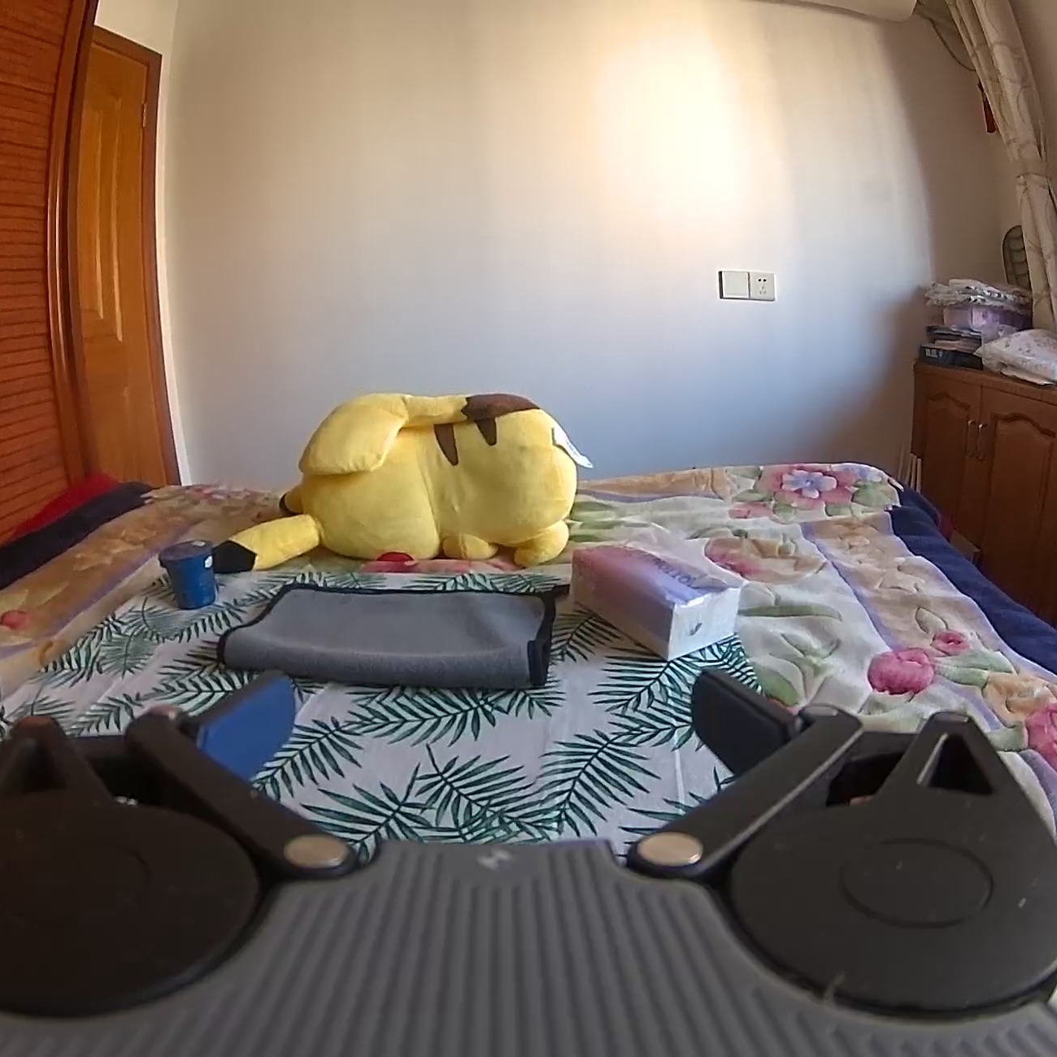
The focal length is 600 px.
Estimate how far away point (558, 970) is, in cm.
4.1
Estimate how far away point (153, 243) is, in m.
1.656
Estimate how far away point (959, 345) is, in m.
1.248
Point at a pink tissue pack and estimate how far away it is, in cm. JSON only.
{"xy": [654, 585], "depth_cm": 50.4}
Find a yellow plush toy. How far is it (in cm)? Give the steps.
Position in the image: (401, 475)
Opposite edges: (399, 394), (403, 553)
Apparent span = √((403 − 399)² + (553 − 394)²) = 159 px
True span ≈ 21.4 cm
Distance from the camera = focal length × true span / apparent span = 600 × 21.4 / 159 = 80.8 cm
